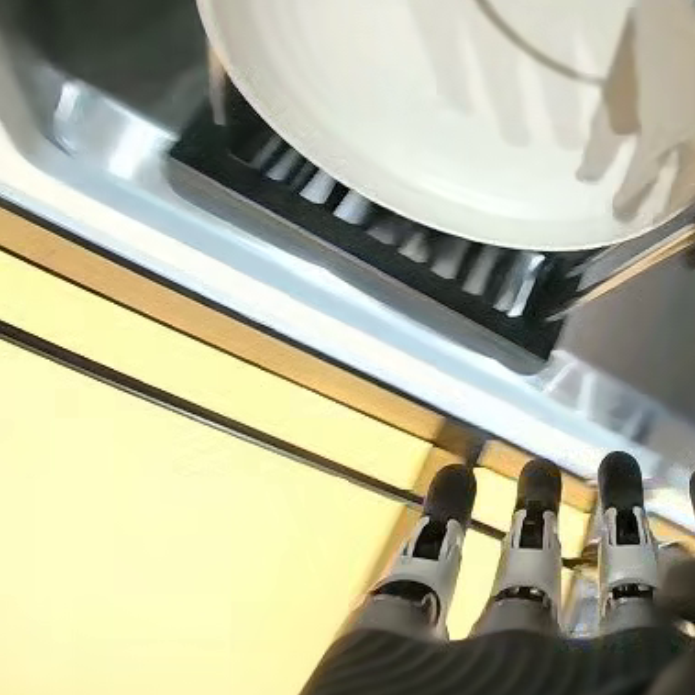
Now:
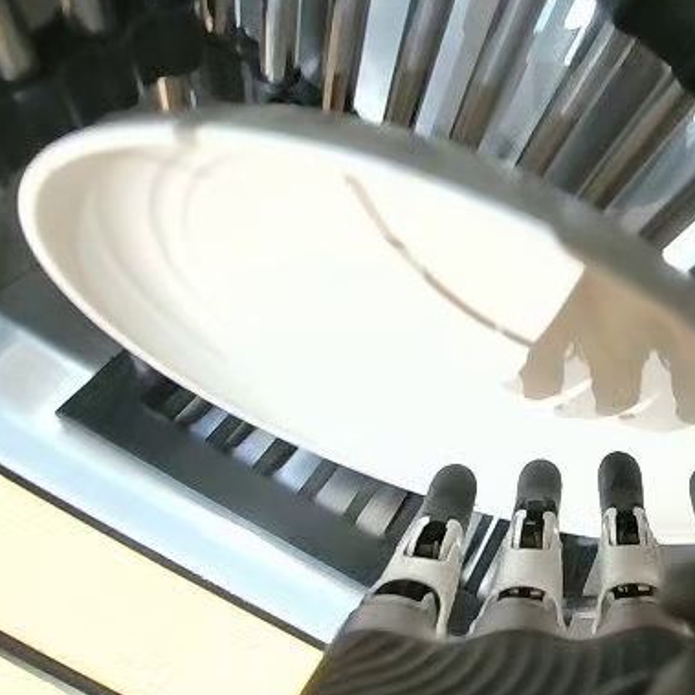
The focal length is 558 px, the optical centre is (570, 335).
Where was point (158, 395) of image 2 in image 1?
[234, 147]
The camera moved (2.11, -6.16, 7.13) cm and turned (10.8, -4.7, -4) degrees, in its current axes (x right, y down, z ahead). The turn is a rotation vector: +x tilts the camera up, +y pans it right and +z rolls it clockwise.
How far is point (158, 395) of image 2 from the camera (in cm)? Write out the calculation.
Match in image 1: (234, 147)
Lens distortion: small
Corrected for the turn = (234, 147) rotated by (-10.8, 4.7, 4) degrees = (316, 245)
Shift in x = 316 - 158 = 158 px
Pixels from centre = 316 - 570 = -254 px
Depth = (focal length · move right - pixels from centre · move ahead) / shift = (558 · 2.11 - (-254) · 7.13) / 158 = (1177.38 - (-1811.02)) / 158 = 2988.4 / 158 = 18.9 cm
